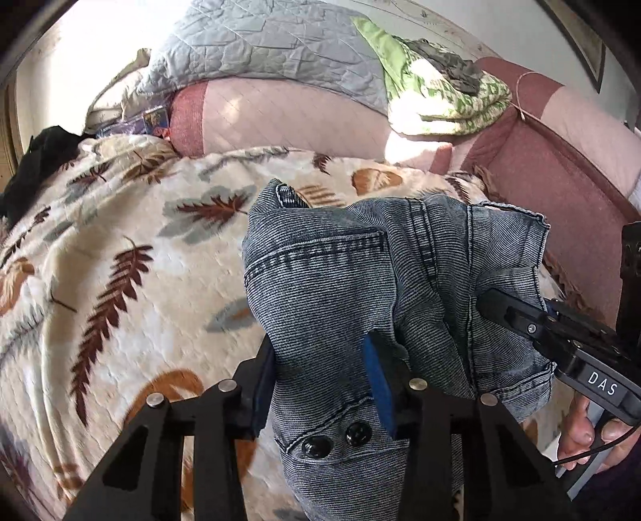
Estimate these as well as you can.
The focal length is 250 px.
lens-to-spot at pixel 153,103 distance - 36.7cm
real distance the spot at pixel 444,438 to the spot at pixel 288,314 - 8.4cm
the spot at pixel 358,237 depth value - 11.6cm
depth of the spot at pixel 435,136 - 56.2cm
